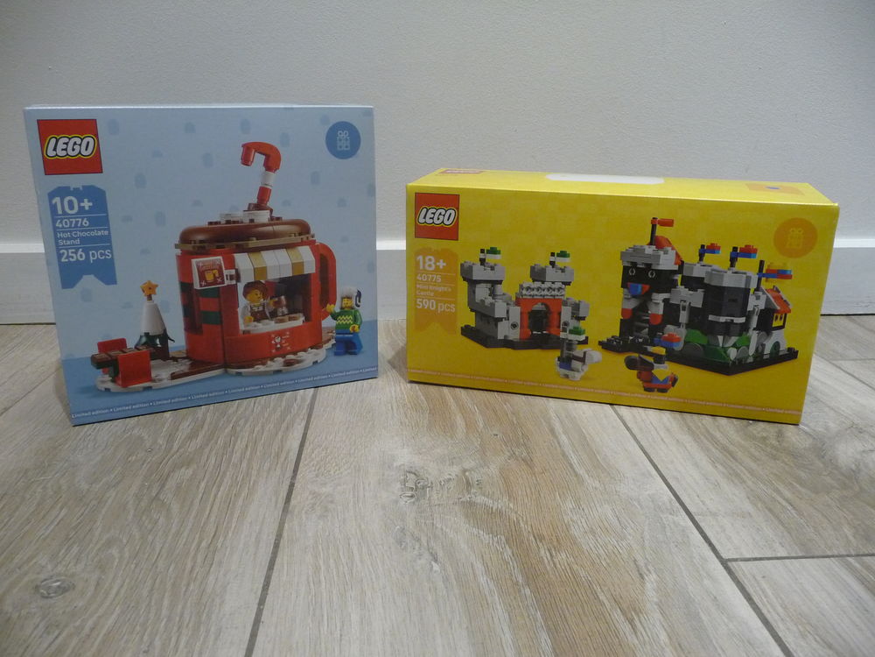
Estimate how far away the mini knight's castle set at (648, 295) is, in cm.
50.3
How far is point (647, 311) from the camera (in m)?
0.459
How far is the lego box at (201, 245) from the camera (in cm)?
48.3
